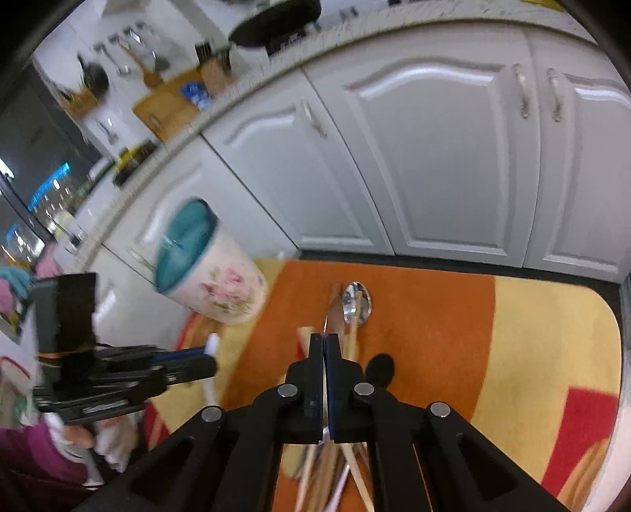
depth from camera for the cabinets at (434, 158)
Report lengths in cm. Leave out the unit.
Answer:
42.9
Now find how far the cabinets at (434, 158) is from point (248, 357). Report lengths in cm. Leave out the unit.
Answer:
50.9
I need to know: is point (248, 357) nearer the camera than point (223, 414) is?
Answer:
no
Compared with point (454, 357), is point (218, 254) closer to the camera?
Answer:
no
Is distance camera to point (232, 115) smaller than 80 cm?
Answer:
yes
